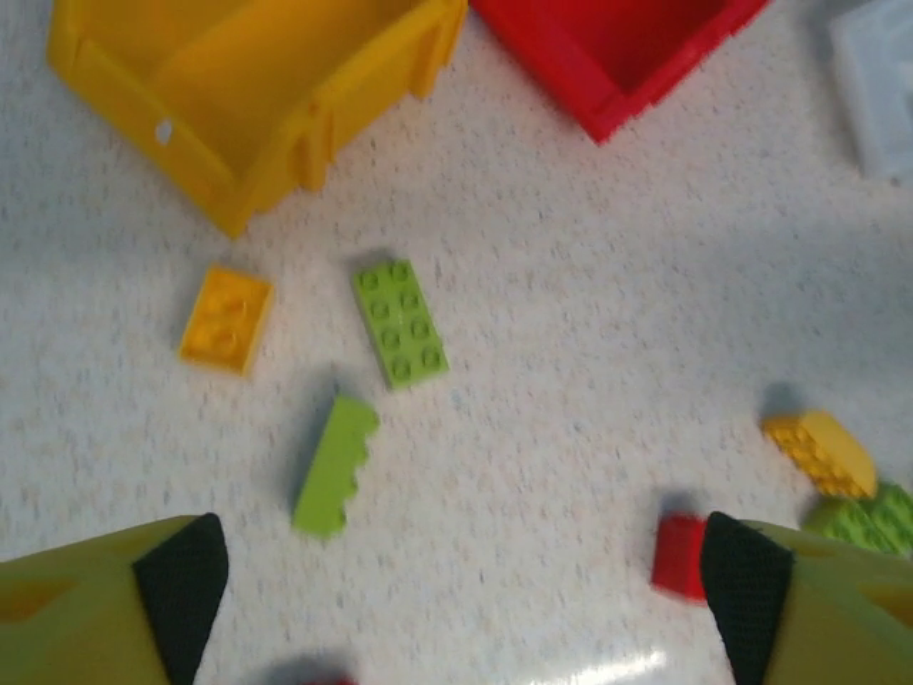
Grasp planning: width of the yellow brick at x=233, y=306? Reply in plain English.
Somewhere near 3.2 centimetres.
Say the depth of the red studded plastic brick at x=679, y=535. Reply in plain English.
I'd say 30.0 centimetres.
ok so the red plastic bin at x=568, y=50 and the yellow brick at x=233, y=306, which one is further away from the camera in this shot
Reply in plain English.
I think the red plastic bin.
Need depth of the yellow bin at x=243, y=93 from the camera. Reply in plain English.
It's about 30.2 centimetres away.
